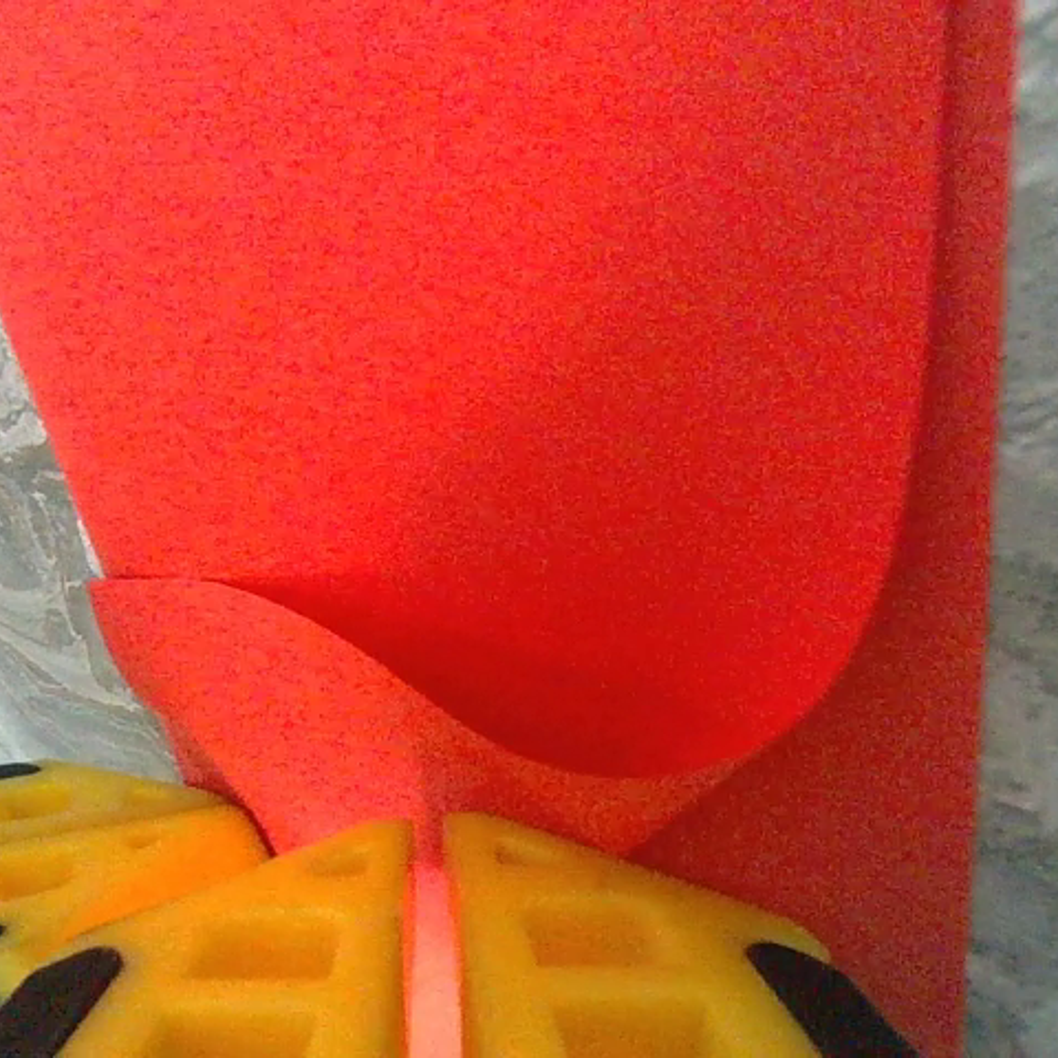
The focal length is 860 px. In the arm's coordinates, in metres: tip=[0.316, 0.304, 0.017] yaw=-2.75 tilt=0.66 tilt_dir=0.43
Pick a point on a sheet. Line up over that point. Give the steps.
Sheet: pixel (470, 333)
Where the gripper would land: (448, 845)
Gap right in the picture ~ 0.003 m
Gap up in the picture ~ 0.058 m
Picture right, in the arm's axes = (cos(yaw), sin(yaw)) = (cos(-2.75), sin(-2.75)) = (-0.924, -0.382)
Picture up, in the arm's axes = (-sin(yaw), cos(yaw)) = (0.382, -0.924)
Move = gap right * picture right + gap up * picture up = 0.003 * (-0.924, -0.382) + 0.058 * (0.382, -0.924) = (0.019, -0.055) m
New position = tip + move = (0.316, 0.304) + (0.019, -0.055) = (0.335, 0.249) m
Length of the move = sqrt(0.019**2 + (-0.055)**2) = 0.058 m
Lined up before the move (within 0.02 m)? 0.058 >= 0.02, so no
